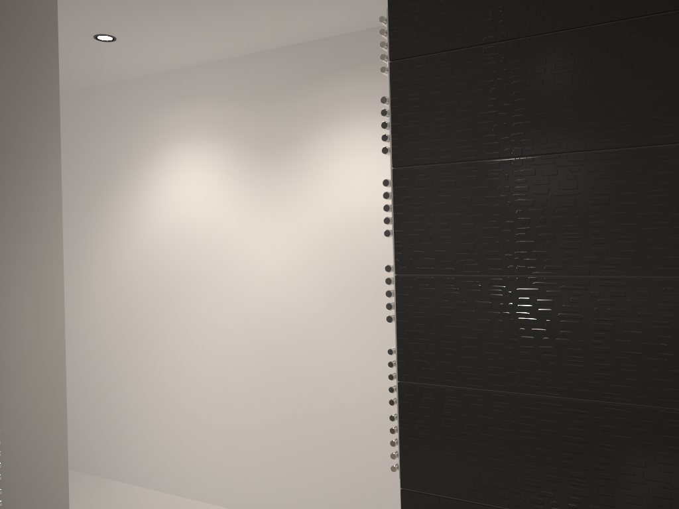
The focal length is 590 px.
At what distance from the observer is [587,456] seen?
4.34 feet

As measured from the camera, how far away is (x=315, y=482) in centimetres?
305

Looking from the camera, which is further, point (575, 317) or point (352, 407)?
point (352, 407)

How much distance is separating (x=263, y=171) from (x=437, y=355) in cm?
194

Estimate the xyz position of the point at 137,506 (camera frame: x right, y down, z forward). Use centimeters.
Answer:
(-116, 156, 337)

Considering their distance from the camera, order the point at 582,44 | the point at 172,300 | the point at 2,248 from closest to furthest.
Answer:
1. the point at 582,44
2. the point at 2,248
3. the point at 172,300

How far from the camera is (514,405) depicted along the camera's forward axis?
1398mm

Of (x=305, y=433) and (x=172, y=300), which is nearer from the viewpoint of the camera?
(x=305, y=433)

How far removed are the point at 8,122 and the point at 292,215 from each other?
151 centimetres

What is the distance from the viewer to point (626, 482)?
50.6 inches

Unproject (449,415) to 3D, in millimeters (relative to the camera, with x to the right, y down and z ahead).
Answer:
(275, 451, 1473)

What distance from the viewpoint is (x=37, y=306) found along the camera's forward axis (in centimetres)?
191

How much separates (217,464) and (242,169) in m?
1.68

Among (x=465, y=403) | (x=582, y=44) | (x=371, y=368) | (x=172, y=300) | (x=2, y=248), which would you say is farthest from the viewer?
(x=172, y=300)

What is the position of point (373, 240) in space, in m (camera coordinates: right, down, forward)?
(0.17, 0.03, 2.88)

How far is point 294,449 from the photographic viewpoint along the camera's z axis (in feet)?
10.2

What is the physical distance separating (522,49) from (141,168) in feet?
9.11

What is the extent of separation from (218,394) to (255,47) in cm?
193

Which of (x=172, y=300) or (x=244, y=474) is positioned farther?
(x=172, y=300)

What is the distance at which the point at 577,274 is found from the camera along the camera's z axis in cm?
133

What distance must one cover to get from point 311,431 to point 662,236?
7.32 ft

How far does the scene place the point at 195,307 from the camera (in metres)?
3.42

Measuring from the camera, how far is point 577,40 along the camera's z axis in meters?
1.33
